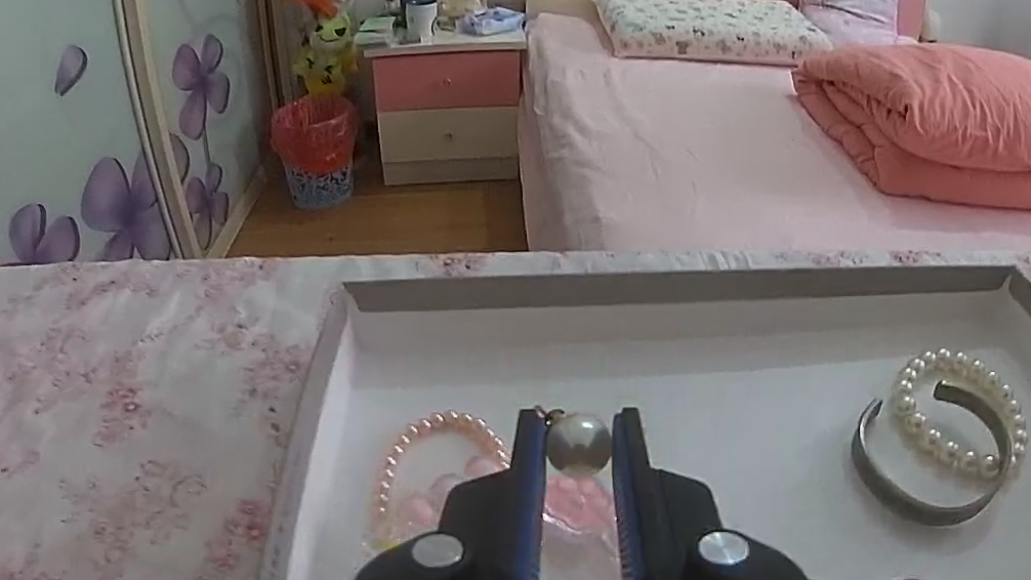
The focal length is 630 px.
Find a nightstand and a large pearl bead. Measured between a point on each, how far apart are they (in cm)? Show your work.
Nightstand: at (447, 99), depth ≈ 176.0 cm
Large pearl bead: at (578, 442), depth ≈ 12.0 cm
Offset in the image plane ≈ 66.6 cm
Depth offset = 176.0 − 12.0 = 164.0 cm
Straight-line distance = √(offset in the image plane² + depth offset²) = √(66.6² + 164.0²) = 177.0 cm
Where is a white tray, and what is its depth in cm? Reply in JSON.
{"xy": [748, 377], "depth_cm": 24.7}
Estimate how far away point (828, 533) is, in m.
0.187
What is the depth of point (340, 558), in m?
0.171
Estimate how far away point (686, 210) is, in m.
0.982
